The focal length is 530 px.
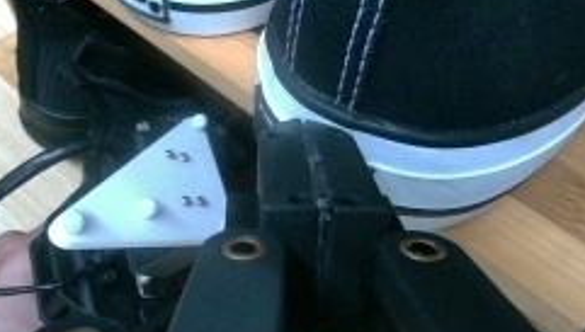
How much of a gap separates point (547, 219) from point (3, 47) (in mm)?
417

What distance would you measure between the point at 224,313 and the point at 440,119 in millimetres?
71

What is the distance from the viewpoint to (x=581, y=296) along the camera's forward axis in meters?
0.122

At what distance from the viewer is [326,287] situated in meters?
0.083

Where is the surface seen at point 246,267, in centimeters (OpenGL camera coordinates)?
(-0.6, -1.3, -7.0)

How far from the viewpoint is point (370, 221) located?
8.0 centimetres

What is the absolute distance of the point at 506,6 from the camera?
0.099 meters

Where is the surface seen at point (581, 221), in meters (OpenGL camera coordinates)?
(0.071, -0.014, -0.137)

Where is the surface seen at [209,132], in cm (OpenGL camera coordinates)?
(-3.5, 1.5, -22.2)

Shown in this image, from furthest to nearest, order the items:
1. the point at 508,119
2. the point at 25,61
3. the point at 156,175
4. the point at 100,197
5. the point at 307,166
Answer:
1. the point at 25,61
2. the point at 156,175
3. the point at 100,197
4. the point at 508,119
5. the point at 307,166

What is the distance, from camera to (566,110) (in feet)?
0.386

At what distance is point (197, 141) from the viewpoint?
214 mm

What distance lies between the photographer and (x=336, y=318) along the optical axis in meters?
0.085

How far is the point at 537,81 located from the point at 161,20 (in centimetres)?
10.3

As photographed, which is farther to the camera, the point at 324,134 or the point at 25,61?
the point at 25,61

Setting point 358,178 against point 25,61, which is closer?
point 358,178

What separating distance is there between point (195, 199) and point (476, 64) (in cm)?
11.6

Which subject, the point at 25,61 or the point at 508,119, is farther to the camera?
the point at 25,61

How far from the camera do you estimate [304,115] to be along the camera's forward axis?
112mm

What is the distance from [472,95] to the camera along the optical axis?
11.0cm

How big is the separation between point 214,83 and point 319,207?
0.294 ft

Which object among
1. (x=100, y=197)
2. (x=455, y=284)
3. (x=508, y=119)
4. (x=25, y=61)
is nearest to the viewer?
(x=455, y=284)
